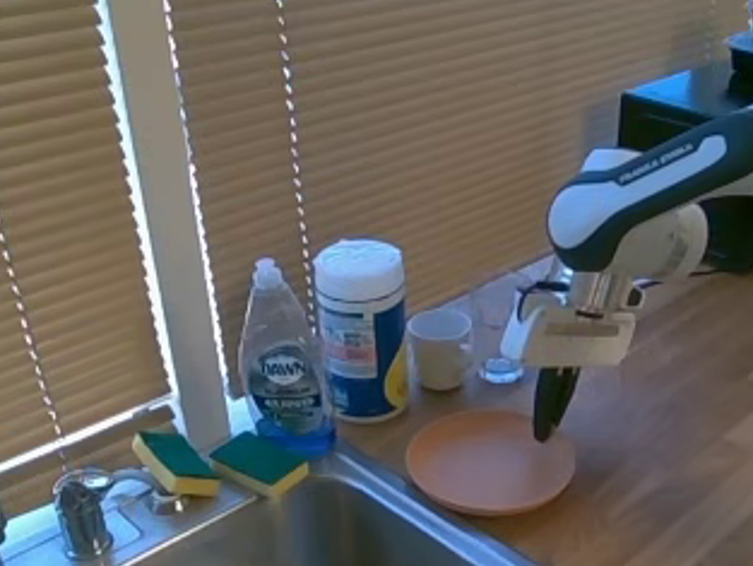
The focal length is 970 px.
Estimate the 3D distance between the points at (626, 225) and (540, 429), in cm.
32.5
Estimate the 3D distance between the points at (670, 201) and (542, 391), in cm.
33.1
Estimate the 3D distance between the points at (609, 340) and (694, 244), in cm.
20.0
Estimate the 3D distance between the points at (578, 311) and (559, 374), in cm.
8.0
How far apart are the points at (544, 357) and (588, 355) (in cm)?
7.9
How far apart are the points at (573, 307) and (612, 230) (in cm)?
18.0
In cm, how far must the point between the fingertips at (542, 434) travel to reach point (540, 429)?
1.2
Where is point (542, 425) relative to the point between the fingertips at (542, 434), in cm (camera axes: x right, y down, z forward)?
-0.1, -1.3, -1.4
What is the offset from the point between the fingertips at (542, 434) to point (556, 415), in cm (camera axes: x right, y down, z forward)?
1.6, -2.4, -1.2
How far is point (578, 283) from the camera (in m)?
1.081
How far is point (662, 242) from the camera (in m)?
0.977
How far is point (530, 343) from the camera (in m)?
1.065
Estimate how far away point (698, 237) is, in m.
1.002
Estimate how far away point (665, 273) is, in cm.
101.2
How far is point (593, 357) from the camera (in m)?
1.153
